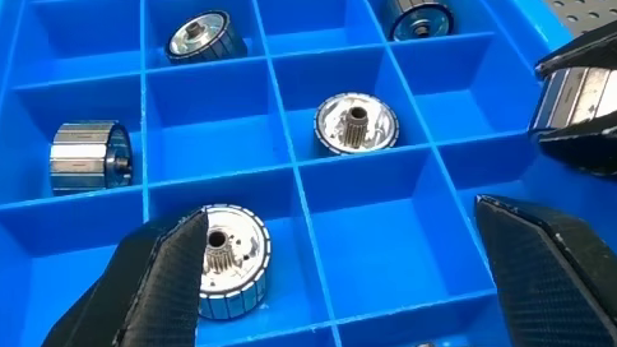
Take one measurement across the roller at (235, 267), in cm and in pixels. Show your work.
Real size ≈ 3.8 cm
Edge pixels: (233, 318), (239, 207)
Size in the image = √((239 - 233)² + (318 - 207)²) = 111 px
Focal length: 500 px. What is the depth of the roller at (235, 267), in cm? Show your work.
Depth = focal length · real size / size in the image = 500 · 3.8 / 111 = 17.1 cm
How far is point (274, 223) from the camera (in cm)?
19.7
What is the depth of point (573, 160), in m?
0.148
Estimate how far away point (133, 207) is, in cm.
17.5
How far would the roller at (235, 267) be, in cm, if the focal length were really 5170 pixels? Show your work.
Depth = focal length · real size / size in the image = 5170 · 3.8 / 111 = 177.0 cm
